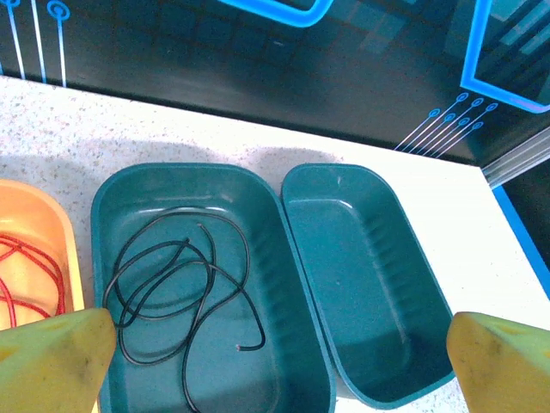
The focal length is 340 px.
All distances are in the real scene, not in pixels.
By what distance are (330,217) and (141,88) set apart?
27.6 centimetres

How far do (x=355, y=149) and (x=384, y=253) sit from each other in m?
0.19

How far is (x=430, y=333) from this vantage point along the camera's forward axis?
36.4 centimetres

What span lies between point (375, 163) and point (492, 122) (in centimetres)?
23.1

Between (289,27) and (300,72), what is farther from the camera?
(300,72)

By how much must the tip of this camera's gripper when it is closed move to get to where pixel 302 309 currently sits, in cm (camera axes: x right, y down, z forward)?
(2.2, 5.5, 19.8)

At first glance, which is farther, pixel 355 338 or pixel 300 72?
pixel 300 72

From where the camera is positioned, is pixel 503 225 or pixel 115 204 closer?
pixel 115 204

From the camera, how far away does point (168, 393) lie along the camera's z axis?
0.26m

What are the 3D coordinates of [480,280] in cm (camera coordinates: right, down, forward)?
(31.5, 11.4, 50.7)

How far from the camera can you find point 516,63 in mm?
457

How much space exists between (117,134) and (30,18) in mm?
122

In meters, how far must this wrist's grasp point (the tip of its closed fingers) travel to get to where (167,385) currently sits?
0.22

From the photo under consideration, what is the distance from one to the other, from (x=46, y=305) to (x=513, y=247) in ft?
2.27

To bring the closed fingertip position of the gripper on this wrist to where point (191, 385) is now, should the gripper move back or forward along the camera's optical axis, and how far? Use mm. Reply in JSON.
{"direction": "forward", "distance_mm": 180}

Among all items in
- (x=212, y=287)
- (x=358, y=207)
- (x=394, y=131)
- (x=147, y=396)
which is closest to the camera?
(x=147, y=396)

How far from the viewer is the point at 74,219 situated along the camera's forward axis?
0.985ft

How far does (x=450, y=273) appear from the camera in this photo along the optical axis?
1.593ft

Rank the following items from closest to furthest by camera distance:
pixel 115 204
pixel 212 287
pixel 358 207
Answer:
pixel 115 204 → pixel 212 287 → pixel 358 207

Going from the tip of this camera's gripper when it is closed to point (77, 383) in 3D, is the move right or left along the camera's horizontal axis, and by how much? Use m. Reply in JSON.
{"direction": "left", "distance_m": 0.048}

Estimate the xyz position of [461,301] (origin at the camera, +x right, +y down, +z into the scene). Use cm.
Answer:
(26.1, 13.4, 46.6)

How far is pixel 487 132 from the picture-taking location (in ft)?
1.94

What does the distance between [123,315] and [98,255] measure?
0.07m

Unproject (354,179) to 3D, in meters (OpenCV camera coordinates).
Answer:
(0.099, -0.033, 0.417)

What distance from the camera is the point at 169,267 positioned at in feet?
1.01

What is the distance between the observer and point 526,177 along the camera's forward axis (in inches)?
26.26

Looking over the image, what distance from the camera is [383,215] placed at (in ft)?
1.38
